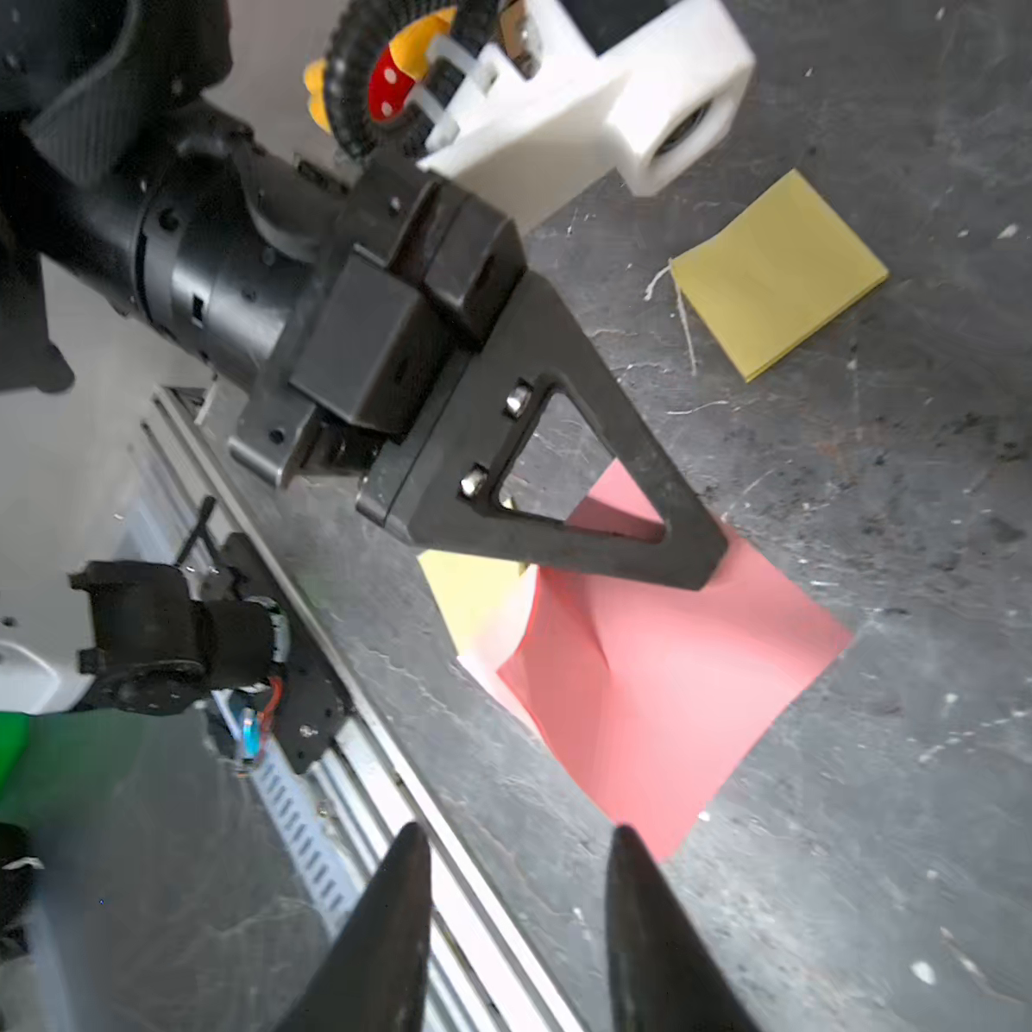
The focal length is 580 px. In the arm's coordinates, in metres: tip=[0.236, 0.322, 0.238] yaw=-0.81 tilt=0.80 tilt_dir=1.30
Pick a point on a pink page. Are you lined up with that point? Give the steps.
Pink page: pixel (649, 677)
Spot straight below the gripper: (648, 771)
Offset right in the image ≈ 0.002 m
Offset up in the image ≈ 0.023 m
Image right, in the arm's axes = (cos(yaw), sin(yaw)) = (cos(-0.81), sin(-0.81)) = (0.689, -0.724)
Image up, in the arm's axes = (-sin(yaw), cos(yaw)) = (0.724, 0.689)
Move = offset right · image right + offset up · image up = 0.002 · (0.689, -0.724) + 0.023 · (0.724, 0.689) = (0.018, 0.014) m
Goal = tip + move = (0.236, 0.322) + (0.018, 0.014) = (0.254, 0.336) m
Length of the move = √(0.018² + 0.014²) = 0.023 m
Lined up (within 0.02 m)? 0.023 ≥ 0.02, so no
